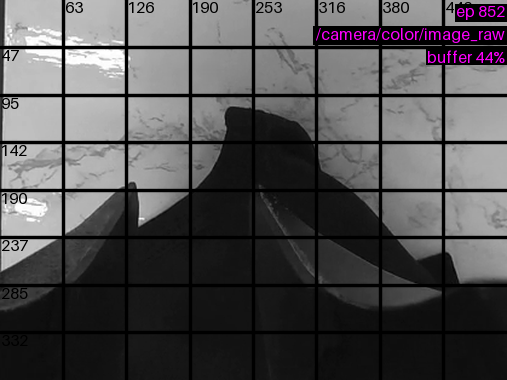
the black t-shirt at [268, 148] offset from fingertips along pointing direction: 19 mm
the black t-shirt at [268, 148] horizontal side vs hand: right
